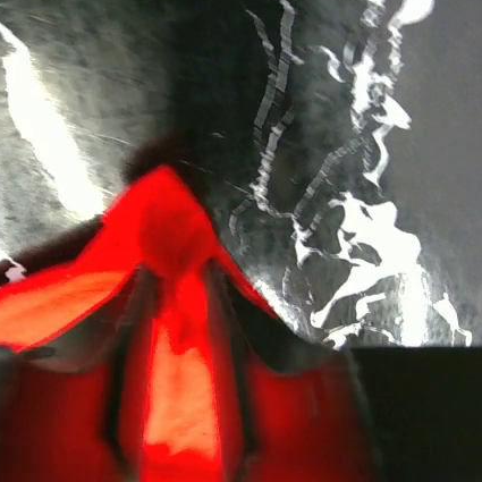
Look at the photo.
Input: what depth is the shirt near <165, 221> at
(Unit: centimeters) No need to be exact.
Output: 13
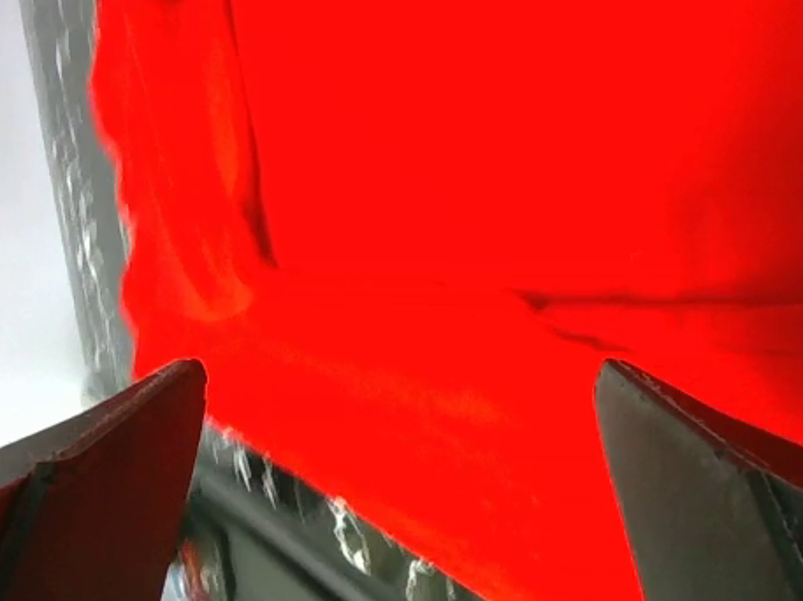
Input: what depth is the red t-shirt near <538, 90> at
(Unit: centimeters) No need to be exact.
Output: 19
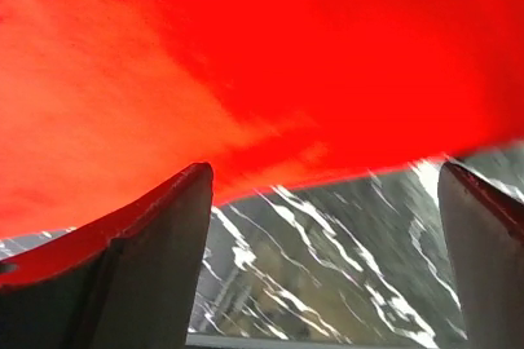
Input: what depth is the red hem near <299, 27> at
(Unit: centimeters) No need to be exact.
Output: 14
